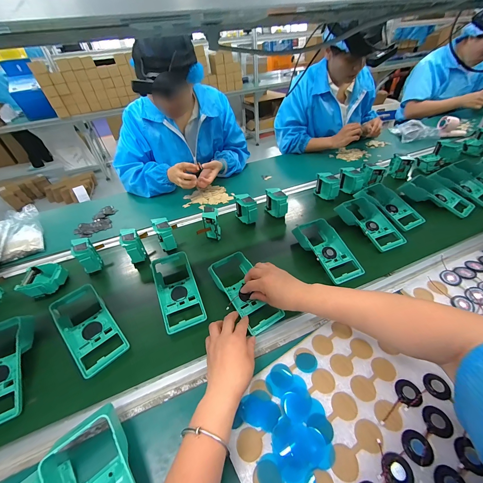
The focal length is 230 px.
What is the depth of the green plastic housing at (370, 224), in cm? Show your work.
Endpoints: (346, 201), (394, 248)
True span ≈ 18.4 cm
Span in pixels = √((394 − 346)² + (248 − 201)²) = 67 px
Distance from the camera = focal length × true span ÷ span in pixels = 230 × 18.4 ÷ 67 = 63.2 cm
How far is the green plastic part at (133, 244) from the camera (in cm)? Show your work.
Endpoints: (122, 229), (139, 263)
True span ≈ 9.8 cm
Span in pixels = √((139 − 122)² + (263 − 229)²) = 38 px
Distance from the camera = focal length × true span ÷ span in pixels = 230 × 9.8 ÷ 38 = 59.3 cm
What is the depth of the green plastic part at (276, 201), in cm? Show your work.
Endpoints: (276, 188), (276, 218)
True span ≈ 9.2 cm
Span in pixels = 218 − 188 = 30 px
Distance from the camera = focal length × true span ÷ span in pixels = 230 × 9.2 ÷ 30 = 70.5 cm
